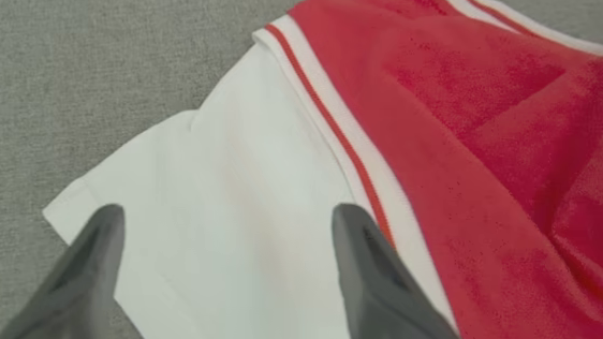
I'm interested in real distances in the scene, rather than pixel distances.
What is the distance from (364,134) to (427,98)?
28mm

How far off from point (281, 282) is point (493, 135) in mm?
90

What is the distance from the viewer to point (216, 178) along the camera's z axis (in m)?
0.17

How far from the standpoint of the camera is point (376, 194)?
17.8 cm

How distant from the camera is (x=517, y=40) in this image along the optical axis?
0.671 ft

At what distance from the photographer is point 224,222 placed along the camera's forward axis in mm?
166

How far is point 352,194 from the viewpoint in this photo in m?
0.18

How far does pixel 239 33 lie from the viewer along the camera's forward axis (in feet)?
0.66

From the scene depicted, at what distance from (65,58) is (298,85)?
0.297 ft

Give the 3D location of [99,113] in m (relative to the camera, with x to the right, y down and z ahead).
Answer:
(-0.074, -0.021, 0.182)

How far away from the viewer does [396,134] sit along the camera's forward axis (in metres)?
0.19

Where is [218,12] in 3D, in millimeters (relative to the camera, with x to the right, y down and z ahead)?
(-34, -63, 207)

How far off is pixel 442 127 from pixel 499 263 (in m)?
0.05

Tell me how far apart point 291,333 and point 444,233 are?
5.9 centimetres

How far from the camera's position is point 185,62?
19.4 cm

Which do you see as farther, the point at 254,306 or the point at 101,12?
the point at 101,12

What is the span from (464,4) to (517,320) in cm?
12.3

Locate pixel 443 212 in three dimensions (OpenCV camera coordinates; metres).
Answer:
(0.045, 0.014, 0.177)

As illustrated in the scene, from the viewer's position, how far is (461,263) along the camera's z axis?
0.17 m

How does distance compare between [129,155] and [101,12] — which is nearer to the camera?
[129,155]

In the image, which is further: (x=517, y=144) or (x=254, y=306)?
(x=517, y=144)
